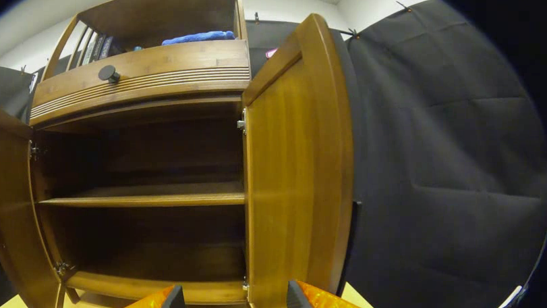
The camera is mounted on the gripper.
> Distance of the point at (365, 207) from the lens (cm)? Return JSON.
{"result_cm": 113.0}
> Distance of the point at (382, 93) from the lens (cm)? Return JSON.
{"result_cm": 105.7}
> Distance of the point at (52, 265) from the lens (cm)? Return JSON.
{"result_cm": 28.0}
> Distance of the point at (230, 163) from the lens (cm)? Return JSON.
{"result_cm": 80.3}
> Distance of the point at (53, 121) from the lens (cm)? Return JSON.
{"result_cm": 32.9}
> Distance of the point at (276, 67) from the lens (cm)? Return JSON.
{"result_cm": 24.5}
